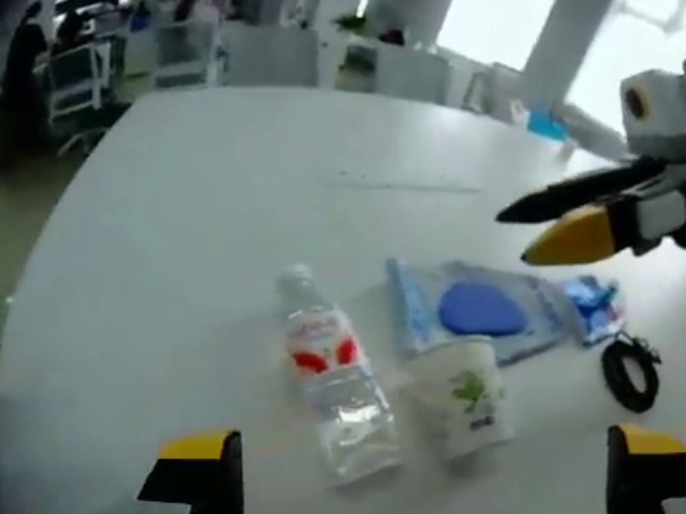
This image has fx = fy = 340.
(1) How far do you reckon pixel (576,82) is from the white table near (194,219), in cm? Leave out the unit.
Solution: 300.7
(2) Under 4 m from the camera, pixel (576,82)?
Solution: yep
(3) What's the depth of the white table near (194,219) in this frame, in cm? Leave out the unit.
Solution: 38.5
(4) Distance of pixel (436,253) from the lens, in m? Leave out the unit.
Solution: 0.409
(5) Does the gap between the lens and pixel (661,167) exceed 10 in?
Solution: nope
